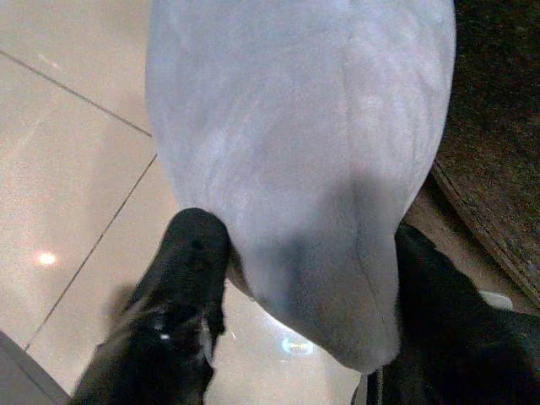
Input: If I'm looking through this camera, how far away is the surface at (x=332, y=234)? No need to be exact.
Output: Maybe 7 centimeters.
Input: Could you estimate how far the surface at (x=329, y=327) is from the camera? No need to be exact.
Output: Around 7 centimeters.
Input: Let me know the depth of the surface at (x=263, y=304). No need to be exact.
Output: The surface at (x=263, y=304) sits about 8 centimeters away.
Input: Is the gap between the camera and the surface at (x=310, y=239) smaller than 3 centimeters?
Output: no
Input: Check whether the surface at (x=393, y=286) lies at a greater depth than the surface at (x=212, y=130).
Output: no
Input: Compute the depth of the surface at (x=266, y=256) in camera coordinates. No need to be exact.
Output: 7 centimeters or so.
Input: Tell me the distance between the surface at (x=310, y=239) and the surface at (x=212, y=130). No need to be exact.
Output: roughly 5 centimeters
